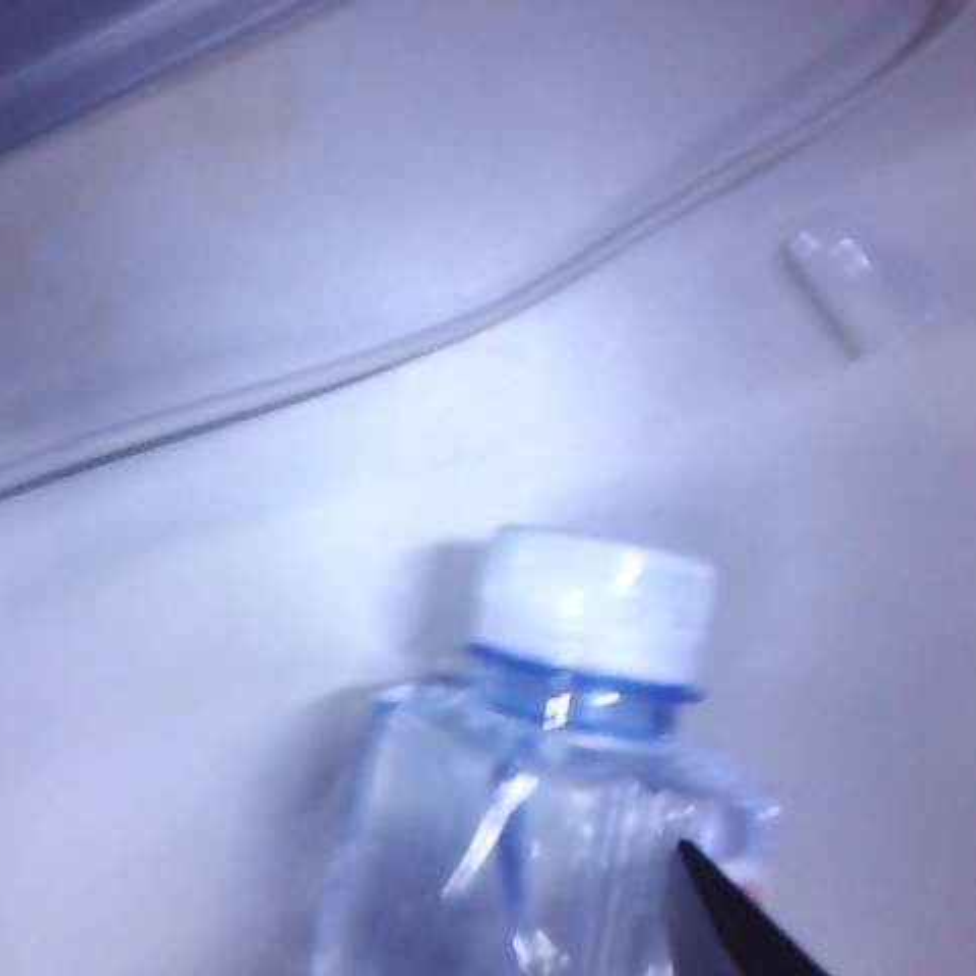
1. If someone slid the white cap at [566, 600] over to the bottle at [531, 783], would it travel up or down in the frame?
down
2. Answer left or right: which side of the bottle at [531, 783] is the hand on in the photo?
left
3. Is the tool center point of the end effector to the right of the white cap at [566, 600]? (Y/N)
N
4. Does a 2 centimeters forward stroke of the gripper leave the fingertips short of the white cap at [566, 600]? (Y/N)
Y
